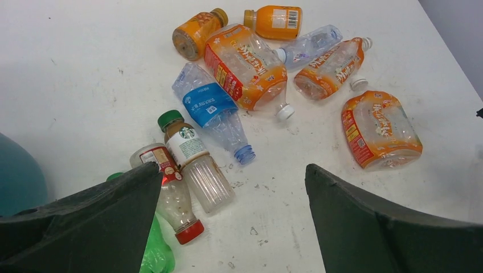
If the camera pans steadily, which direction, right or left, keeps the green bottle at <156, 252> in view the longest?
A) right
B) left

B

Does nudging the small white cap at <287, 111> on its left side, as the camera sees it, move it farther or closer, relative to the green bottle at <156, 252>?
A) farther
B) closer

A

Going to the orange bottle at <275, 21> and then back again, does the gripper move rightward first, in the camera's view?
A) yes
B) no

A

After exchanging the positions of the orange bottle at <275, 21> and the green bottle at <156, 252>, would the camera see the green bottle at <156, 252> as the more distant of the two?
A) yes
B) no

A

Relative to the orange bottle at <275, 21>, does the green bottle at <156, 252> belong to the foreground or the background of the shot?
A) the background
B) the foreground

B

